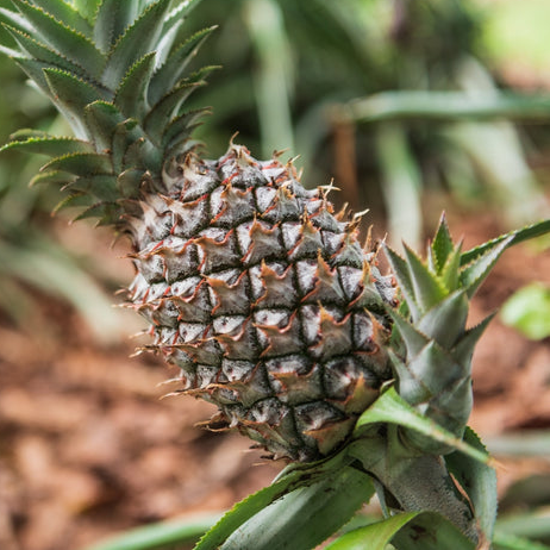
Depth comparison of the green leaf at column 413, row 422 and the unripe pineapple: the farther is the unripe pineapple.
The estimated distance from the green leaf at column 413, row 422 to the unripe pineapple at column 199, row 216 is 0.130 m.
